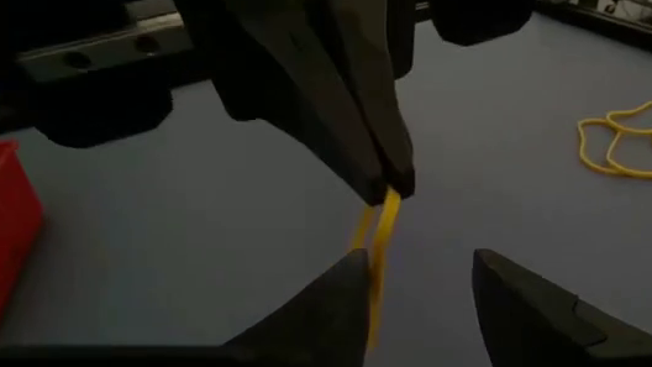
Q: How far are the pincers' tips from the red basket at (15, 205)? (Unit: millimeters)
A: The gap is 301 millimeters.
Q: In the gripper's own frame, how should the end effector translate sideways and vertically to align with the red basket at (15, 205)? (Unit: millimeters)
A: It's 258 millimeters left and 42 millimeters down in the gripper's frame.
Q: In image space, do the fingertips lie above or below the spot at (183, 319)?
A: In the photo, the fingertips are above the spot at (183, 319).
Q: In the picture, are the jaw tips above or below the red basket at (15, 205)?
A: The jaw tips appear below the red basket at (15, 205) in the picture.
